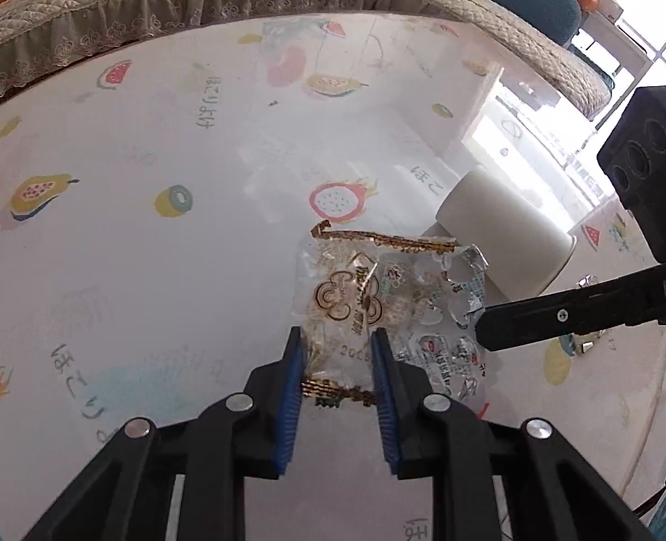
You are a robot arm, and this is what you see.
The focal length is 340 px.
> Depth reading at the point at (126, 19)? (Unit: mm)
543 millimetres
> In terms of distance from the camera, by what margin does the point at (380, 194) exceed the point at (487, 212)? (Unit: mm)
44 millimetres
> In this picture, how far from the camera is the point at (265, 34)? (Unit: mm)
323 millimetres
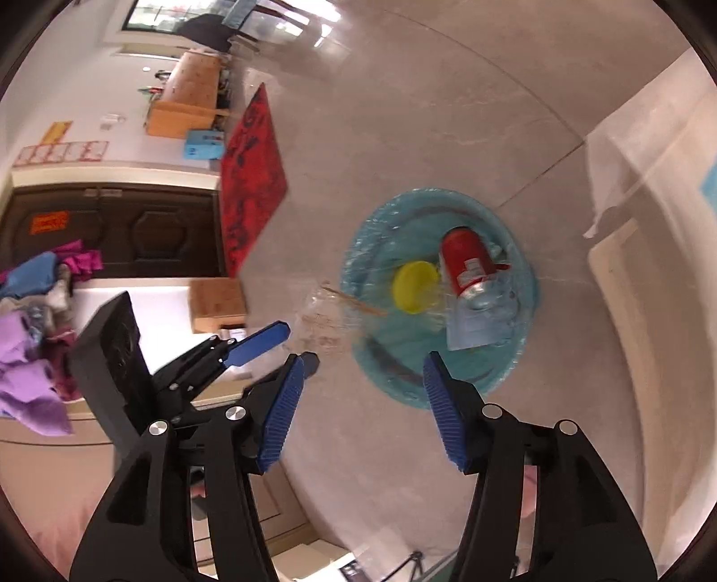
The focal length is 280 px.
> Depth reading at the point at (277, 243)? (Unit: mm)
1012 millimetres
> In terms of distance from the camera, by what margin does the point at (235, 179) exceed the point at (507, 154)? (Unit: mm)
1009 millimetres
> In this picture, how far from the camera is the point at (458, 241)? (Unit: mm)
339 millimetres
